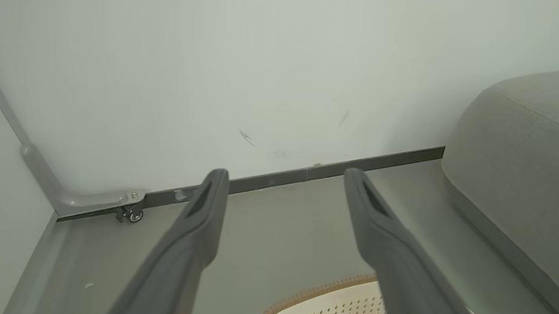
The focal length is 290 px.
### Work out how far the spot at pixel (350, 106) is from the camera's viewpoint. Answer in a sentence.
Relative to the camera, the spot at pixel (350, 106) sits at a depth of 77.8 cm.

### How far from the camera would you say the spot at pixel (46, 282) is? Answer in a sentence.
The picture puts the spot at pixel (46, 282) at a depth of 64.6 cm.

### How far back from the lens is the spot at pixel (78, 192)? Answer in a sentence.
The depth at the spot at pixel (78, 192) is 78.5 cm.

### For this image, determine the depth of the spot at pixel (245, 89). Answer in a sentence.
The estimated depth of the spot at pixel (245, 89) from the camera is 71.0 cm.

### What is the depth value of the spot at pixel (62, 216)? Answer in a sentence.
The spot at pixel (62, 216) sits 72.7 cm from the camera.

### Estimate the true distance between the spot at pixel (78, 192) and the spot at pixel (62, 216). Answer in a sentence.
The real-world distance between the spot at pixel (78, 192) and the spot at pixel (62, 216) is approximately 7.8 cm.

